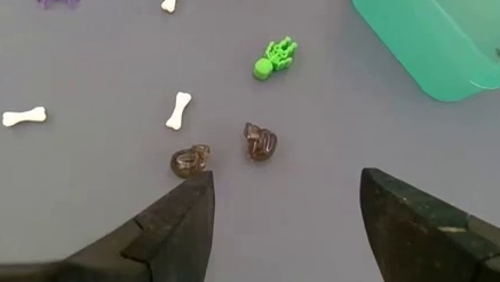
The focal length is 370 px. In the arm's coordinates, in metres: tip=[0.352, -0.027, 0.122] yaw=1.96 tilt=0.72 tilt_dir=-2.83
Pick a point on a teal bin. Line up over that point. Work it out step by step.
Teal bin: pixel (469, 4)
Going straight down, the gripper lands at: (254, 231)
Error right in the picture ≈ 0.165 m
Error up in the picture ≈ 0.168 m
Picture right, in the arm's axes = (cos(yaw), sin(yaw)) = (cos(1.96), sin(1.96)) = (-0.379, 0.925)
Picture up, in the arm's axes = (-sin(yaw), cos(yaw)) = (-0.925, -0.379)
Move = error right · picture right + error up · picture up = 0.165 · (-0.379, 0.925) + 0.168 · (-0.925, -0.379) = (-0.218, 0.089) m
Target = tip + move = (0.352, -0.027) + (-0.218, 0.089) = (0.134, 0.062) m
Distance to move = √((-0.218)² + 0.089²) = 0.235 m
Lined up before moving (within 0.02 m)? 0.235 ≥ 0.02, so no
